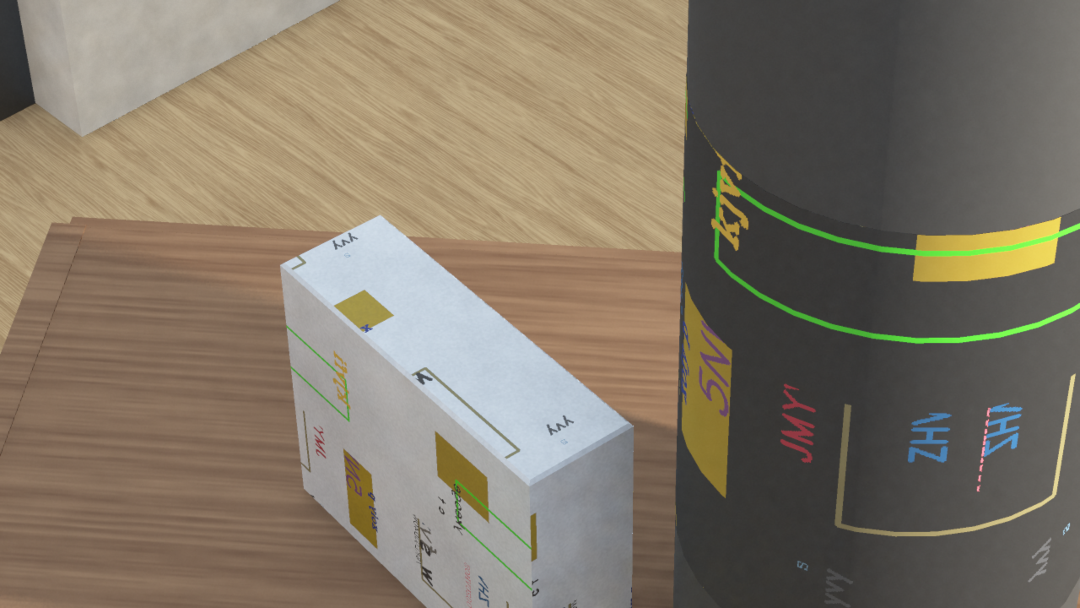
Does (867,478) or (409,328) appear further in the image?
(409,328)

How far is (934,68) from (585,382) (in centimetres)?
23.7

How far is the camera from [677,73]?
2.925m

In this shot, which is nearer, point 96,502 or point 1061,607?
point 1061,607

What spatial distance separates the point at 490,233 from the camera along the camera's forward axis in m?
2.722

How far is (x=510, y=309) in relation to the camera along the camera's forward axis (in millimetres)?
679

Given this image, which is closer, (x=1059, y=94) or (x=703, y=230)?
(x=1059, y=94)

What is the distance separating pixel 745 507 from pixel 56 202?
2.321 m

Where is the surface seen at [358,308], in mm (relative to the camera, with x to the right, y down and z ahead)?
(-39, 1, 572)

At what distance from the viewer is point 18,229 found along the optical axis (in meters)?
2.739

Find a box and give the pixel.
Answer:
[452, 434]

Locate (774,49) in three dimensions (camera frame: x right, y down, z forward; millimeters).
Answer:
(40, -43, 447)

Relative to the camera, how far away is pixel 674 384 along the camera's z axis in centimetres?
65.7

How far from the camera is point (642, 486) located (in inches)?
24.82

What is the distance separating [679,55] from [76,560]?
2375 millimetres

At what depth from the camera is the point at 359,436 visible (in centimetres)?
59.0

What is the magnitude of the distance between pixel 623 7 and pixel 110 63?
596 millimetres

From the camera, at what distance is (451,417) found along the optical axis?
1.794 feet
